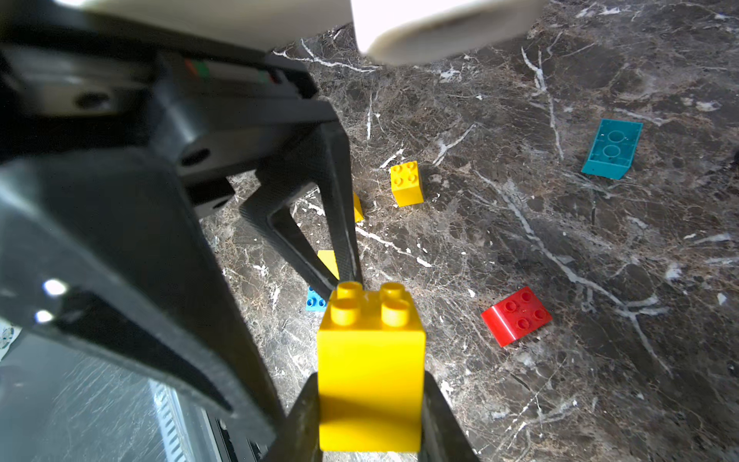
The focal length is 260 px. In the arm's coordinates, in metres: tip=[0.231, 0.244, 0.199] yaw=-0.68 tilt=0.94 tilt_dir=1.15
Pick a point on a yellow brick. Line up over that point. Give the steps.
Yellow brick: at (370, 359)
Going straight down, the gripper lands at: (367, 385)
Error right in the image ~ 0.009 m
Error up in the image ~ 0.008 m
Image right, in the arm's axes = (cos(yaw), sin(yaw)) = (cos(-0.68), sin(-0.68)) = (0.778, -0.629)
Image up, in the arm's axes = (-sin(yaw), cos(yaw)) = (0.629, 0.778)
Move = error right * image right + error up * image up = 0.009 * (0.778, -0.629) + 0.008 * (0.629, 0.778) = (0.012, 0.001) m
New position = tip + move = (0.231, 0.244) + (0.012, 0.001) = (0.243, 0.245) m
Distance to move = sqrt(0.012**2 + 0.001**2) = 0.012 m
Lined up to begin with (within 0.02 m)? 0.012 < 0.02, so yes
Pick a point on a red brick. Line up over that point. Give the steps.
Red brick: at (516, 316)
Going straight down, the gripper lands at: (367, 385)
Error right in the image ~ 0.085 m
Error up in the image ~ 0.046 m
Image right, in the arm's axes = (cos(yaw), sin(yaw)) = (cos(-0.68), sin(-0.68)) = (0.778, -0.629)
Image up, in the arm's axes = (-sin(yaw), cos(yaw)) = (0.629, 0.778)
Move = error right * image right + error up * image up = 0.085 * (0.778, -0.629) + 0.046 * (0.629, 0.778) = (0.095, -0.018) m
New position = tip + move = (0.231, 0.244) + (0.095, -0.018) = (0.326, 0.226) m
Distance to move = sqrt(0.095**2 + (-0.018)**2) = 0.097 m
Lined up to begin with (within 0.02 m)? 0.097 >= 0.02, so no
